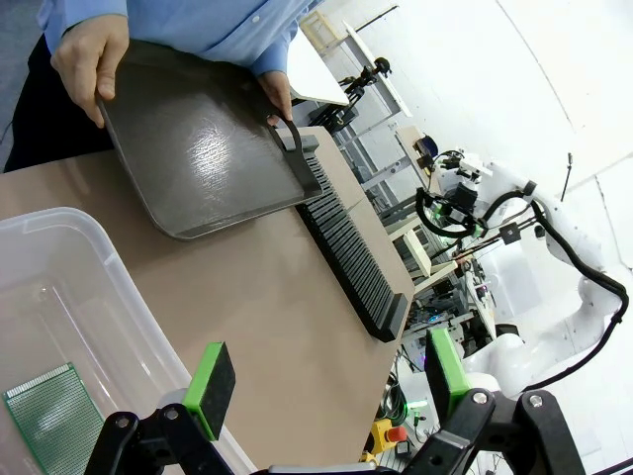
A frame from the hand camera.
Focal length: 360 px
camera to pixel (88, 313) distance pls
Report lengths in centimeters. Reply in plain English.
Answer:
I'd estimate 27.5 centimetres.
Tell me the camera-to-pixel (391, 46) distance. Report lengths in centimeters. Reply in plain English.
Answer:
Roughly 367.3 centimetres.
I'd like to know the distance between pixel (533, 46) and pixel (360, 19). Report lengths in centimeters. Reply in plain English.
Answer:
About 206.2 centimetres apart.
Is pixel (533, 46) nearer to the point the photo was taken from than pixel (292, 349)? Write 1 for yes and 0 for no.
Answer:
0
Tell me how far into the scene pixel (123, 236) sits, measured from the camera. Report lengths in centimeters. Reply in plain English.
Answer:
Around 36.8 centimetres.
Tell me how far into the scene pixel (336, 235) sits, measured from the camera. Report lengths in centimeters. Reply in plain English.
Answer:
About 77.7 centimetres from the camera.
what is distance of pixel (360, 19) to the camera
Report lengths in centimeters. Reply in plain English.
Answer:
365.7 centimetres, roughly.
